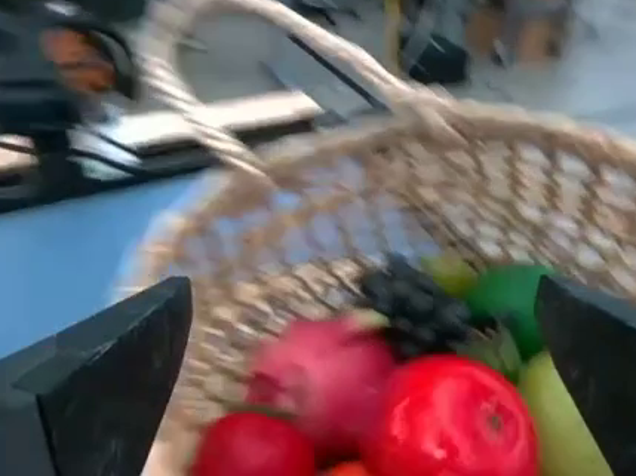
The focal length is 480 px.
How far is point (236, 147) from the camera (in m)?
0.242
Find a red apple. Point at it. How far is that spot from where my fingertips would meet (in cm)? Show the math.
Where the fingertips would meet: at (364, 294), depth ~ 10.9 cm
Red apple: at (455, 417), depth ~ 20.2 cm
Forward = object depth - fingertip depth = 20.2 - 10.9 = 9.3 cm
Right of the fingertips ~ 4.8 cm
Down from the fingertips ~ 6.8 cm
Straight-line distance = sqrt(forward**2 + right**2 + down**2) = sqrt(9.3**2 + 4.8**2 + 6.8**2) = 12.5 cm
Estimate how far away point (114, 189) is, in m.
0.555
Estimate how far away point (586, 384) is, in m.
0.089
